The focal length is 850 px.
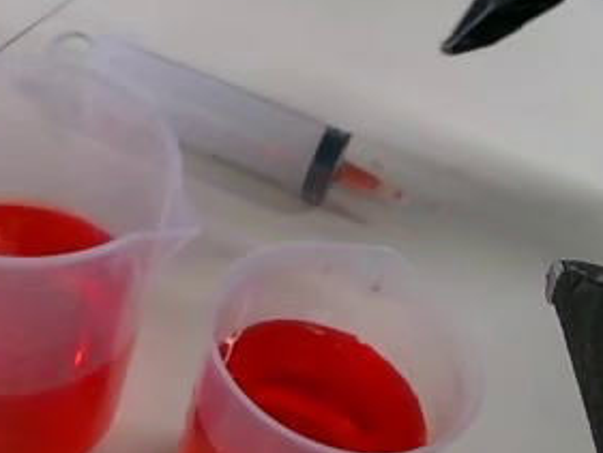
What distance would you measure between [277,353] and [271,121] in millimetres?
187

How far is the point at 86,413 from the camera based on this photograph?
0.852ft

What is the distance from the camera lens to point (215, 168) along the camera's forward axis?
0.406 m

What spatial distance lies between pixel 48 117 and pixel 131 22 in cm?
23.5

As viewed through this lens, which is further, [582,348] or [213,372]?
[213,372]

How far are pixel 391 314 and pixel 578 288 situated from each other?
6.59 inches

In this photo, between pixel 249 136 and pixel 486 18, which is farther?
pixel 249 136

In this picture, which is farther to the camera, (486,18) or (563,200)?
(563,200)

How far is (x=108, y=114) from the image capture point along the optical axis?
0.273 meters

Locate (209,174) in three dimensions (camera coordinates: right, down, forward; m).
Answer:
(-0.044, -0.024, 0.400)

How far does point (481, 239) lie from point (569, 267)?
325mm

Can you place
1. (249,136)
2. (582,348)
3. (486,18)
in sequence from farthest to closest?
1. (249,136)
2. (486,18)
3. (582,348)

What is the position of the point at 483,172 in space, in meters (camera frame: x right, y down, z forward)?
(0.095, -0.028, 0.466)

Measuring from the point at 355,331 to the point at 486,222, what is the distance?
182 millimetres

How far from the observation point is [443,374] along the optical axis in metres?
0.256

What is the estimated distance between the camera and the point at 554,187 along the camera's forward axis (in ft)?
1.558

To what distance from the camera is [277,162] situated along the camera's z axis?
41.8 cm

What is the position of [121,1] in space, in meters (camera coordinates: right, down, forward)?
(-0.110, -0.139, 0.512)

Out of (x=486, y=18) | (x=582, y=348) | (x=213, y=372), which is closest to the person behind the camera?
(x=582, y=348)

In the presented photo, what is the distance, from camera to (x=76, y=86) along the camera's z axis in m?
0.273

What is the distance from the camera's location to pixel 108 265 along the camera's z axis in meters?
0.220

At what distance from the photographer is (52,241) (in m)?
0.267
